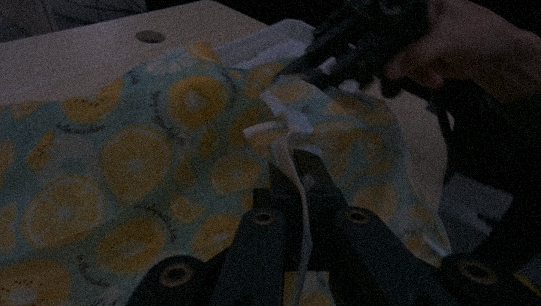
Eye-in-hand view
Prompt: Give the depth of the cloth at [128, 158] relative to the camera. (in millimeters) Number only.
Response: 198

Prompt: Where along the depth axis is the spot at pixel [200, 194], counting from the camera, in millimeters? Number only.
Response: 239

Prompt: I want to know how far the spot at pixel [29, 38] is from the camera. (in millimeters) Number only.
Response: 403

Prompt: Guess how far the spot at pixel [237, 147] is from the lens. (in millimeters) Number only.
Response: 255

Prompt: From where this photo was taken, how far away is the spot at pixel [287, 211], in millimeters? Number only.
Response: 81

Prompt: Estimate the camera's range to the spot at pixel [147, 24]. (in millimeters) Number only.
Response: 516

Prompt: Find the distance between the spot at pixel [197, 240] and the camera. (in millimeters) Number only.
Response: 219

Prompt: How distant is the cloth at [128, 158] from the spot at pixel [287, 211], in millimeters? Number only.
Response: 159

